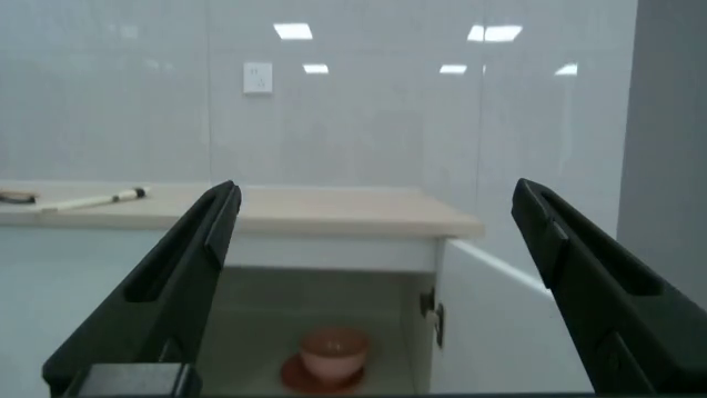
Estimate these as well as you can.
estimated depth of point column 375, row 282 = 99.8 centimetres.
depth to point column 301, row 129 = 108.0 centimetres.
nearer of point column 67, row 291 and point column 90, row 76 = Point column 67, row 291.
nearest to cam (point column 160, row 20|point column 397, row 265) = Point column 397, row 265.
point column 83, row 145 depth estimate = 111.7 centimetres.
